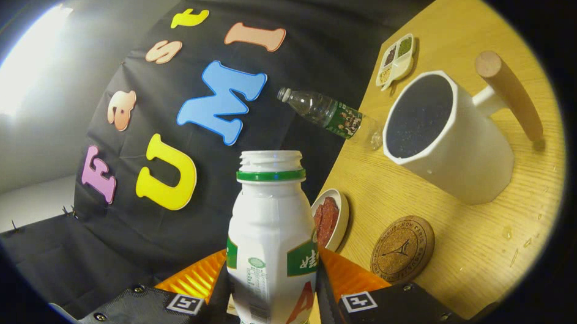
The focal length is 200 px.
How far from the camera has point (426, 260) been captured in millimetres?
123

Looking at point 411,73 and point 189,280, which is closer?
point 189,280

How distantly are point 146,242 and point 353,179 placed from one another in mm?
942

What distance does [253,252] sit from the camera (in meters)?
0.093

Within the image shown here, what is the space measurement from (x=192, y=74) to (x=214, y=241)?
2.631ft

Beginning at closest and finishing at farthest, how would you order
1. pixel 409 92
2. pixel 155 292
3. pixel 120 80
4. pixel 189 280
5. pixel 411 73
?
pixel 155 292 → pixel 189 280 → pixel 409 92 → pixel 411 73 → pixel 120 80

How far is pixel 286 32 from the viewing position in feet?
2.293

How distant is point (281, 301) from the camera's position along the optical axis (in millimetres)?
90

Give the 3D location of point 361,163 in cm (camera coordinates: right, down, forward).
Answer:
(16.0, 0.3, 41.7)

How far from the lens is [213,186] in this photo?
0.712 meters

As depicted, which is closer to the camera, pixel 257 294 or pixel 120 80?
pixel 257 294

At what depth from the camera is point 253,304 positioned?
0.091 m

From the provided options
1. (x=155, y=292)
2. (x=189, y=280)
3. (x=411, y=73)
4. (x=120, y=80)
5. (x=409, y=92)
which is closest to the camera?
(x=155, y=292)

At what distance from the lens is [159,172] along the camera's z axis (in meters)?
0.706

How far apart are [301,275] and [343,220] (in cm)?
22.5

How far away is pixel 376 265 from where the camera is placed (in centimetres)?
18.3

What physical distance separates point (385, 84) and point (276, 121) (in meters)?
0.408

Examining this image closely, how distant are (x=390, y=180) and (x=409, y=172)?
4.3 cm

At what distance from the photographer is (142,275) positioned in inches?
25.98

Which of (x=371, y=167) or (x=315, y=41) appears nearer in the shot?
(x=371, y=167)

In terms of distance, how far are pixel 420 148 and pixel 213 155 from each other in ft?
2.281

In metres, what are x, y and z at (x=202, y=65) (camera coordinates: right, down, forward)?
(-0.354, -0.477, 0.702)

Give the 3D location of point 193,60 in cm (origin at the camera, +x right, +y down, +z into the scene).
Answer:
(-40.7, -51.9, 70.0)
